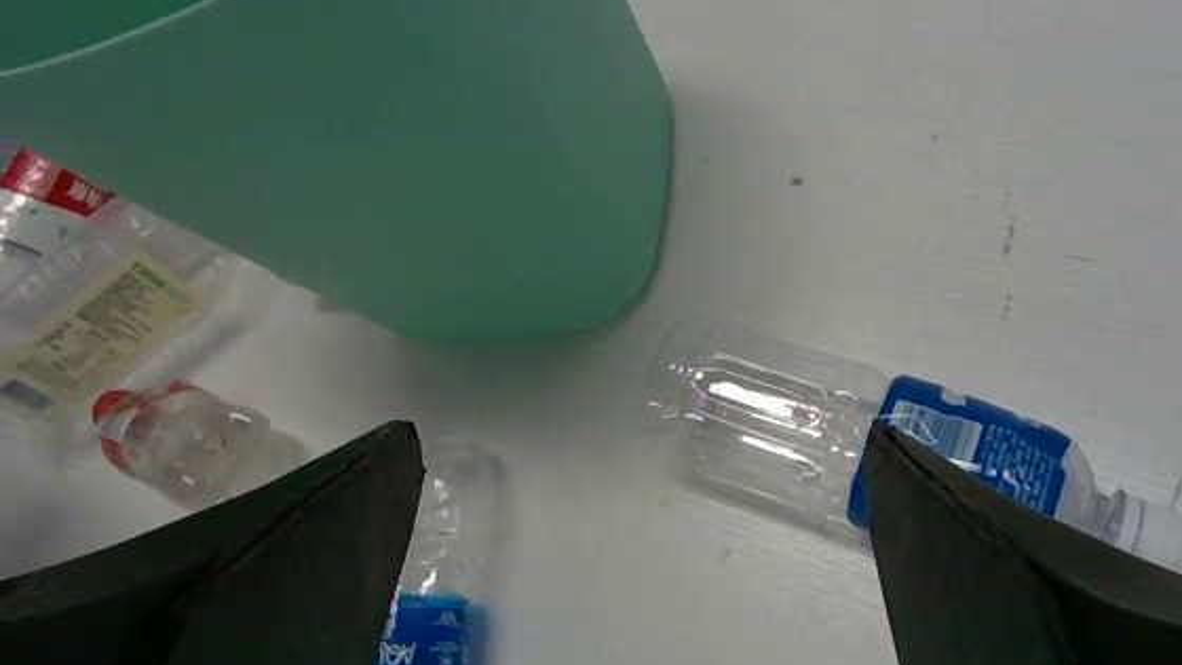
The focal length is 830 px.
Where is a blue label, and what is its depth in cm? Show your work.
Location: (1009, 452)
Endpoints: (888, 391), (1064, 479)
Size in pixels = √((1064 - 888)² + (479 - 391)²) = 197 px
Physical size ≈ 6.9 cm
Distance = focal length × physical size / size in pixels = 830 × 6.9 / 197 = 29.1 cm
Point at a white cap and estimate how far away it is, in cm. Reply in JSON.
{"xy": [1151, 526], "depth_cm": 29.2}
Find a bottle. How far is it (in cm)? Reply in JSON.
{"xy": [775, 416], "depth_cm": 39.4}
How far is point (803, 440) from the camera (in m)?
0.384
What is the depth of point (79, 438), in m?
0.561
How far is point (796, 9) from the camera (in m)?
0.484
